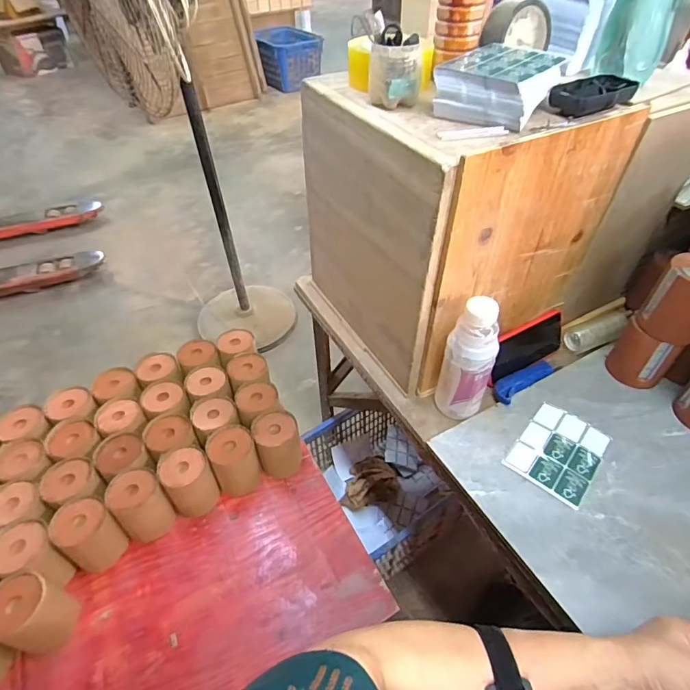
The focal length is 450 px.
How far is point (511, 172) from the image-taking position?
1.562ft

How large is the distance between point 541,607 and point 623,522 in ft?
0.473

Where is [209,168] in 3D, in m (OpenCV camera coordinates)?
(-0.420, -0.545, 1.384)

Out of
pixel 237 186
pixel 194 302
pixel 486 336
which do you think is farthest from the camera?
pixel 237 186

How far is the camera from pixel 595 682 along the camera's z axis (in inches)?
13.65

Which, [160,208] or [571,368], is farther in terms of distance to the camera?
[160,208]

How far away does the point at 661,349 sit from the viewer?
2.115 ft

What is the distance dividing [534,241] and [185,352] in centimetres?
72.3

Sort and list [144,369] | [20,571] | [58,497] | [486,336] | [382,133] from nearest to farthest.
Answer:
[382,133] < [486,336] < [20,571] < [58,497] < [144,369]

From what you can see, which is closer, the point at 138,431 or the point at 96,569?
the point at 96,569

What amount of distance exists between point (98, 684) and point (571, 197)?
3.050 feet

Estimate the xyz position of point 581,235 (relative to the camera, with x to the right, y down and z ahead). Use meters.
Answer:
(0.334, -0.154, 0.632)

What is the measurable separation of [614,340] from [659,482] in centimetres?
24.3

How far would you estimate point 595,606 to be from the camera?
0.477 m

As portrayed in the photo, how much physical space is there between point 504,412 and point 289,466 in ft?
1.298

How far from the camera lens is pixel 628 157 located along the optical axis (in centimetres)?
55.9

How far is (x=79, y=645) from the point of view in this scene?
2.223 feet

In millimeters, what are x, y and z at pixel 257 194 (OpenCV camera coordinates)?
(-498, -855, 2536)

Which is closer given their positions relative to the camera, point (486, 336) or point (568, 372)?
point (486, 336)

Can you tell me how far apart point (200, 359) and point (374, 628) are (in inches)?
28.40

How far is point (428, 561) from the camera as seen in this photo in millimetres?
1212

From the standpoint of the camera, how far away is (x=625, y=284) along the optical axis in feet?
2.651

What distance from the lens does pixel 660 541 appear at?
527mm
